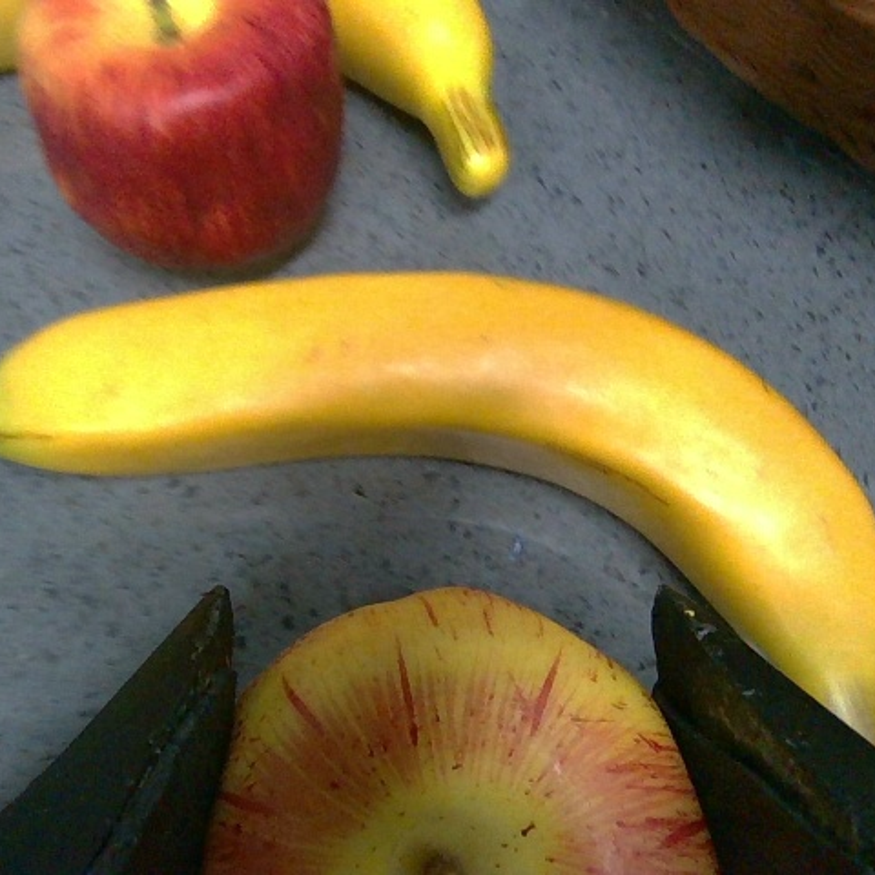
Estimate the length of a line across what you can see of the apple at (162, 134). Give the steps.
Actual size ≈ 6.1 cm
Opposite edges: (39, 134), (341, 134)
Apparent size = 341 − 39 = 302 px
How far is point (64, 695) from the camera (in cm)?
14.5
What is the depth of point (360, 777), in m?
0.075
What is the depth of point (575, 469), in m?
0.143
